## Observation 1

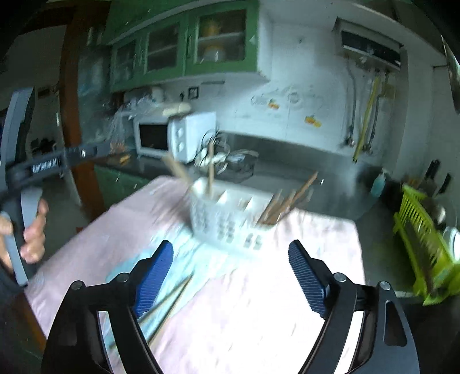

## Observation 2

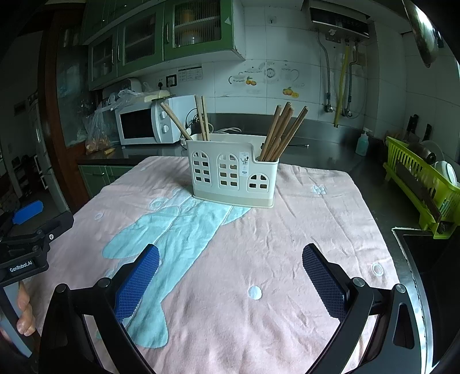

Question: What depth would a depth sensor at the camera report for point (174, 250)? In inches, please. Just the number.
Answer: 11.4

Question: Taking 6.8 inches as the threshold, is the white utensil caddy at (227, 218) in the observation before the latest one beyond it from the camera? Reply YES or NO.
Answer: YES.

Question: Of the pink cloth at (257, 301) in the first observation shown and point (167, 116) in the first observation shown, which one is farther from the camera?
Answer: point (167, 116) in the first observation shown

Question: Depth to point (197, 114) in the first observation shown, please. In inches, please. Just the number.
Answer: 33.6

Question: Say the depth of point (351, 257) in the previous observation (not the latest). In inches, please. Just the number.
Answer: 15.0

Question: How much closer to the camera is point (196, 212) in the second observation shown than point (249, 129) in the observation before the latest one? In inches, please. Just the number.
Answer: 26.7

